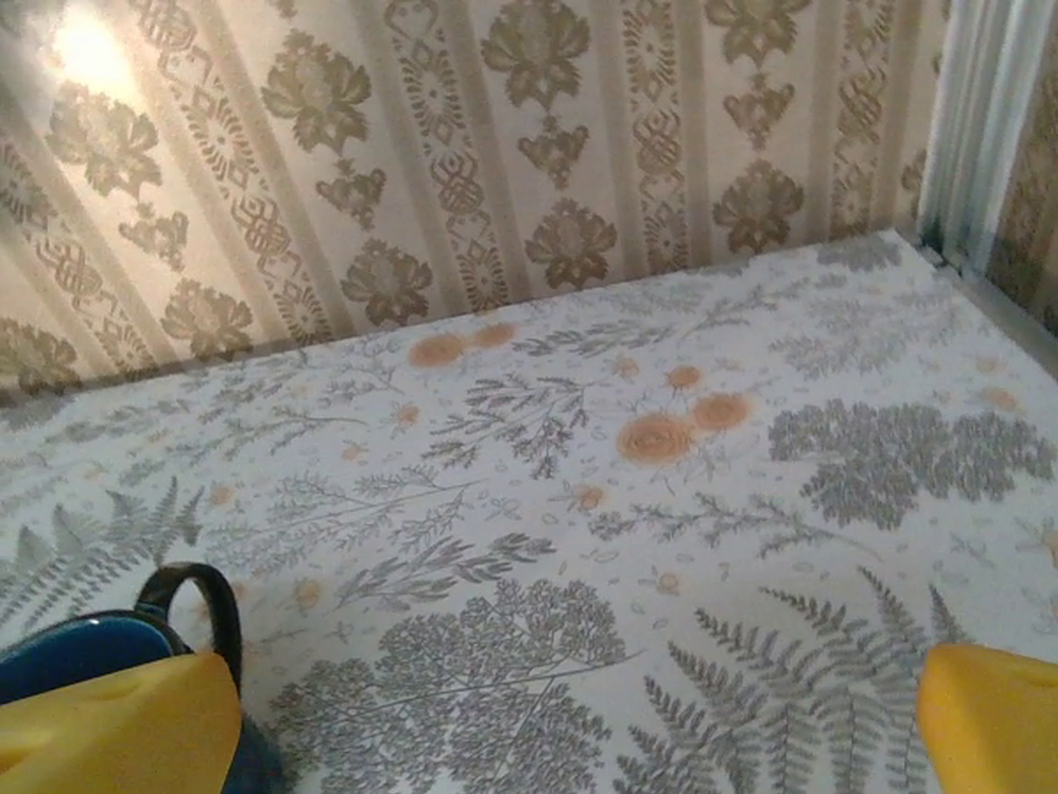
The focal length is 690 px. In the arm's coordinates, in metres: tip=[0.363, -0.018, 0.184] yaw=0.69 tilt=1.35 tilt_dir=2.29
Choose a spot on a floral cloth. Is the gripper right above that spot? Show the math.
Floral cloth: pixel (605, 565)
Going straight down, the gripper lands: below the picture
Gap right in the picture ≈ -0.008 m
Gap up in the picture ≈ 0.158 m
Picture right, in the arm's axes = (cos(yaw), sin(yaw)) = (cos(0.69), sin(0.69)) = (0.771, 0.637)
Picture up, in the arm's axes = (-sin(yaw), cos(yaw)) = (-0.637, 0.771)
Move = gap right × picture right + gap up × picture up = -0.008 × (0.771, 0.637) + 0.158 × (-0.637, 0.771) = (-0.107, 0.117) m
New position = tip + move = (0.363, -0.018) + (-0.107, 0.117) = (0.256, 0.099) m
Distance to move = √((-0.107)² + 0.117²) = 0.159 m
Lined up (within 0.02 m)? 0.159 ≥ 0.02, so no
